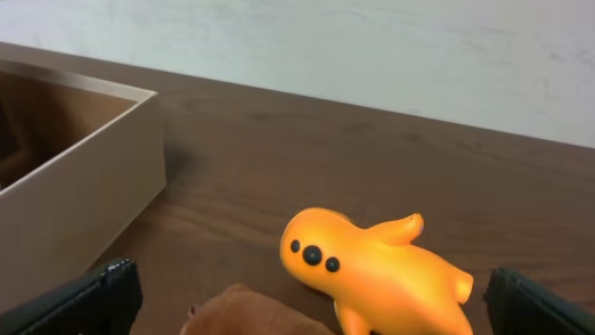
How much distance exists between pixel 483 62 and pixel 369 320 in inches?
17.79

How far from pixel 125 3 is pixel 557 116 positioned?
2.322 feet

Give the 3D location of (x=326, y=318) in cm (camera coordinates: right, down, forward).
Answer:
(2.2, 11.4, 28.1)

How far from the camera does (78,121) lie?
0.367m

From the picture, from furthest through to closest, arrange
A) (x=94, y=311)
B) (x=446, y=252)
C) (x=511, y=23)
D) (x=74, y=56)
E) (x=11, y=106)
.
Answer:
(x=74, y=56) > (x=511, y=23) > (x=11, y=106) > (x=446, y=252) > (x=94, y=311)

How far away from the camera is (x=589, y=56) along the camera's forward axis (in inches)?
20.07

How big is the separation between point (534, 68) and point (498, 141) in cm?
11.8

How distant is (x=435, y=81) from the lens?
56.8 cm

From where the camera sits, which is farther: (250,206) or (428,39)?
(428,39)

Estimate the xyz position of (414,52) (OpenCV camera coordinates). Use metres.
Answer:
(0.178, -0.174, 0.550)

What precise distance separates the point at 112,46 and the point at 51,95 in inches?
12.43

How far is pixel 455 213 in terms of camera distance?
40.0 centimetres

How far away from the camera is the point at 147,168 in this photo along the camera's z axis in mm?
339

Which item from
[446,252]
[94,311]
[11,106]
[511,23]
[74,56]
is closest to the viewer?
[94,311]

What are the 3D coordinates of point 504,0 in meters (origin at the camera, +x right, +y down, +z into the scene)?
(0.286, -0.230, 0.490)

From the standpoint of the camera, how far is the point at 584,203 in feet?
1.465

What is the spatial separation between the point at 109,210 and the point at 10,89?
179 mm

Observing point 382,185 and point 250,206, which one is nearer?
point 250,206

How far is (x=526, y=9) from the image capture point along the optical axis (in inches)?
19.35

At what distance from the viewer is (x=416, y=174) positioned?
0.457 metres

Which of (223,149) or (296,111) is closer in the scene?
(223,149)

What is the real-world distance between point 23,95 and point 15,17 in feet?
1.265

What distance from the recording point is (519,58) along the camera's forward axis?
52.8 centimetres
